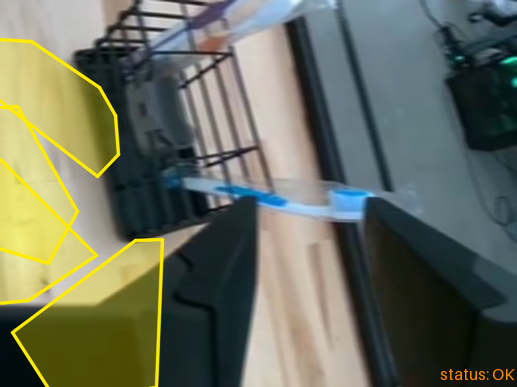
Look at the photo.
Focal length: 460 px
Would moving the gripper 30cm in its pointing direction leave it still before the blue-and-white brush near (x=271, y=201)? No.
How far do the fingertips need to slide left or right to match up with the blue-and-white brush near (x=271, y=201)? Left: 0.9cm.
